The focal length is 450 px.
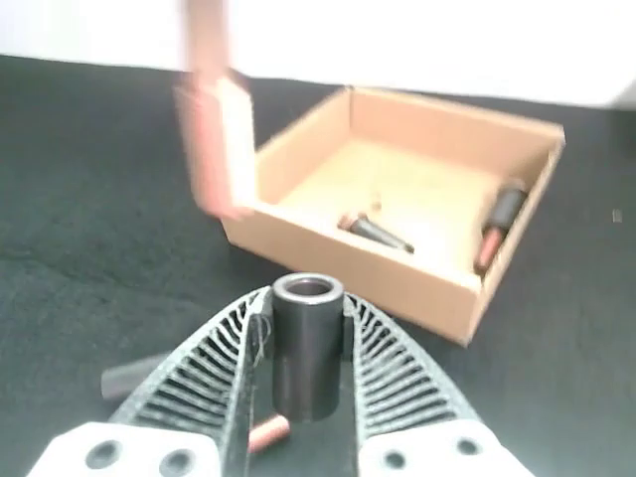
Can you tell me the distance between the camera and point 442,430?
8.0 centimetres

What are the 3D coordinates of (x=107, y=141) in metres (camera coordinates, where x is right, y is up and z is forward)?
(-0.192, 0.084, 0.424)

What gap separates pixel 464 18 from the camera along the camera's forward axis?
0.393 meters

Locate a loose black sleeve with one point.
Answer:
(134, 380)

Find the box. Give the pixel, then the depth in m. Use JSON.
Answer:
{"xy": [437, 288], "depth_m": 0.203}

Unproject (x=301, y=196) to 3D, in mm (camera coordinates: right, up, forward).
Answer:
(-9, 26, 325)

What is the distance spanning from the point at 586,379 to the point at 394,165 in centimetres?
19.3

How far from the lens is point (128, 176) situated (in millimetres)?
375

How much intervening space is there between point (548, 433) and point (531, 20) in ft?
1.091

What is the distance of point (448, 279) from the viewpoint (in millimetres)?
196

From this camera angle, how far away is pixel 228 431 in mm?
82

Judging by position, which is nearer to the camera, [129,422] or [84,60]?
[129,422]

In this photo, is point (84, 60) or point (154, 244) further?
point (84, 60)

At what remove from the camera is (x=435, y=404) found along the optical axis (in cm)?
9.1

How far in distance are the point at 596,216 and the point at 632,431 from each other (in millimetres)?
144

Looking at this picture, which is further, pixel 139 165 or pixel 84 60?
pixel 84 60

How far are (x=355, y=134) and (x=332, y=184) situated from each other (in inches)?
2.27

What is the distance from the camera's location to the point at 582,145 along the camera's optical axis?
13.74 inches

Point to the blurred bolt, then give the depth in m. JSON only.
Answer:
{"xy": [382, 235], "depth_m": 0.260}

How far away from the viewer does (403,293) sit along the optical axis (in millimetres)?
218
